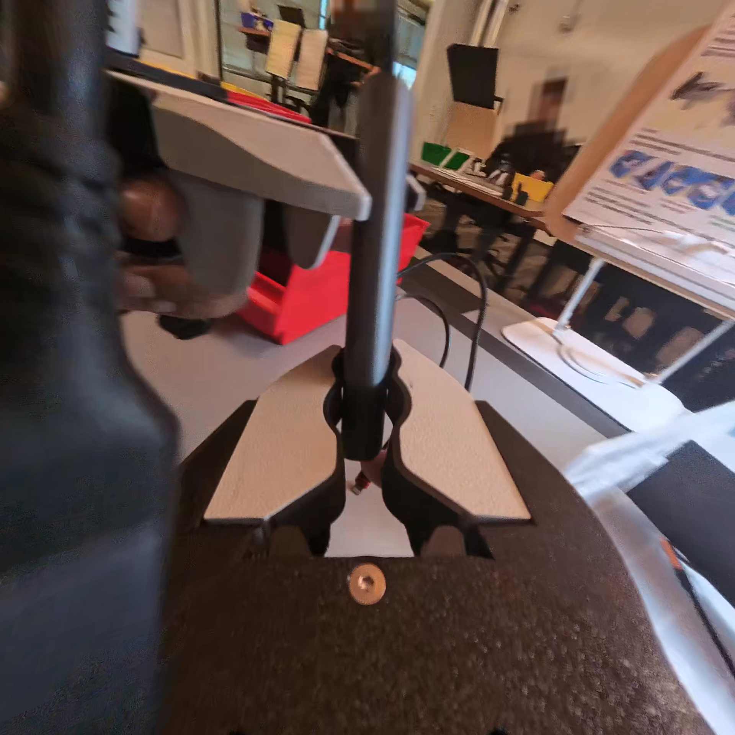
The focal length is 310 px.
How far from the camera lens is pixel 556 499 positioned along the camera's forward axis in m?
0.066

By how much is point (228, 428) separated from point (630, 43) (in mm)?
5145

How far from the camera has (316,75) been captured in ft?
7.082

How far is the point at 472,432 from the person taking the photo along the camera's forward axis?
0.083m

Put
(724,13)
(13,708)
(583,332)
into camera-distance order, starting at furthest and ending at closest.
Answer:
1. (583,332)
2. (724,13)
3. (13,708)

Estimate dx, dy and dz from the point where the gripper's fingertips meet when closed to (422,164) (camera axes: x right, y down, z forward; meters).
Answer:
(0.349, -1.279, 1.810)

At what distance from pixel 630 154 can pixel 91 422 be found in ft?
1.739

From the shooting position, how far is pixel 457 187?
1682 millimetres

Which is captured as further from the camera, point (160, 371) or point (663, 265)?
point (663, 265)

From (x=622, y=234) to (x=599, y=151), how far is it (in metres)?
0.114

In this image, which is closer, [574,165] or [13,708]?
[13,708]

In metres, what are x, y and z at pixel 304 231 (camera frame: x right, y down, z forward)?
(-0.029, -0.062, 0.141)

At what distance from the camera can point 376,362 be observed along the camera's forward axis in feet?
0.327

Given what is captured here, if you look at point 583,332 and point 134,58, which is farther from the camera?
point 583,332

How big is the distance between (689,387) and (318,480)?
1.886 meters

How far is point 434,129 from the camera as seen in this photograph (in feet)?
15.276

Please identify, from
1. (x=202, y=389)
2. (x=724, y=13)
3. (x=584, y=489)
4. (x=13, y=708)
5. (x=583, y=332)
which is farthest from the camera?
(x=583, y=332)

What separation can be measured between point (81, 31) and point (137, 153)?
0.101ft

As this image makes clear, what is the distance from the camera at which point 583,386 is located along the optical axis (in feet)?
1.334

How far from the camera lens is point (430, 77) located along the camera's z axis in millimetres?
4173

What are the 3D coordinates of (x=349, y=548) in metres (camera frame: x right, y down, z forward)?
(-0.012, 0.117, 0.200)

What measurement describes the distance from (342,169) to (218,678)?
100mm

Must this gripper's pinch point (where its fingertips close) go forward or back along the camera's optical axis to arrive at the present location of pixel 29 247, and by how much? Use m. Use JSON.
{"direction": "back", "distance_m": 0.101}

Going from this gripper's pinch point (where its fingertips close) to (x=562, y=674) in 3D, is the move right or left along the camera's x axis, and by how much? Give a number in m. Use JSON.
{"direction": "right", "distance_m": 0.026}

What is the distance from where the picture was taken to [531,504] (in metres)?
0.065

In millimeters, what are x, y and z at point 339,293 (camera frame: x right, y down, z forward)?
(-33, -86, 360)

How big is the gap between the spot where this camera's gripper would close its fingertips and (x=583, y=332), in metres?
2.167
